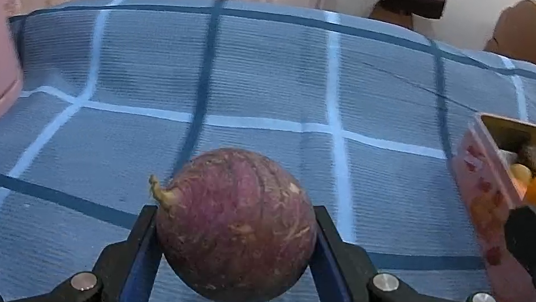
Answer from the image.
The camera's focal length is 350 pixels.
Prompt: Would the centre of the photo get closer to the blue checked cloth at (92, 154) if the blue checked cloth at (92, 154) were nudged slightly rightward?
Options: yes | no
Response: yes

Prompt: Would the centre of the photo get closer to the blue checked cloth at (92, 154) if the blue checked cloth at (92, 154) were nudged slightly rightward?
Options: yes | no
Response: yes

